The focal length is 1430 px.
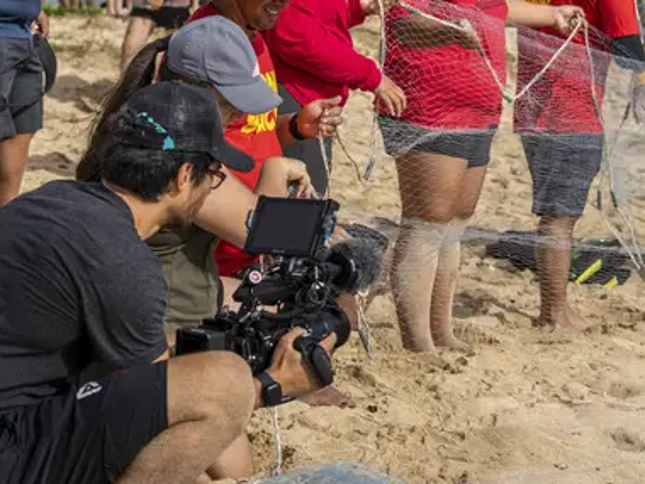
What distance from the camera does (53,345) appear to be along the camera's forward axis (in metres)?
3.32

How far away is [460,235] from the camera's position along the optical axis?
575 cm

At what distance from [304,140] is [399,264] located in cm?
82

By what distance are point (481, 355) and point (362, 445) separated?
122 centimetres

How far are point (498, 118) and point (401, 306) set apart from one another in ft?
2.75

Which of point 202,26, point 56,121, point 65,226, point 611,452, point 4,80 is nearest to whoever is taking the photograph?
point 65,226

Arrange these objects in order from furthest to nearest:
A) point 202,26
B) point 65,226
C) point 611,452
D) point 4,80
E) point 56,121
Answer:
point 56,121
point 4,80
point 611,452
point 202,26
point 65,226

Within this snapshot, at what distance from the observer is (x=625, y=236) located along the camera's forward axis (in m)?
7.22

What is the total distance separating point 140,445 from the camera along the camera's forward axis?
3.33m

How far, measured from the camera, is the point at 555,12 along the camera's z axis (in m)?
5.67

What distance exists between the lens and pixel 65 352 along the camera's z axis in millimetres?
3392

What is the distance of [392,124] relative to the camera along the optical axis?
17.9 ft

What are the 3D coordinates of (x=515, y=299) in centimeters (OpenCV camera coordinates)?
(91, 27, 673)

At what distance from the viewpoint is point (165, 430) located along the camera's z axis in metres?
3.35

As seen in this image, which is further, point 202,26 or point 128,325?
point 202,26

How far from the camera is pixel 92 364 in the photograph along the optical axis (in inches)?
135

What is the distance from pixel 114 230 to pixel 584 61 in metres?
3.09

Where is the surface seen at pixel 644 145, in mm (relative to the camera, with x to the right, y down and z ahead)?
(1415, -425, 6240)

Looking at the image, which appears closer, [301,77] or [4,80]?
[301,77]

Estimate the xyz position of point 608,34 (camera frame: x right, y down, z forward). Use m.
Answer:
(1.19, -0.86, 5.91)

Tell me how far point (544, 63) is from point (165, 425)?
9.91 ft

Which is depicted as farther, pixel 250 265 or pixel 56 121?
pixel 56 121

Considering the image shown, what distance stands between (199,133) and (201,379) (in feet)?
1.87
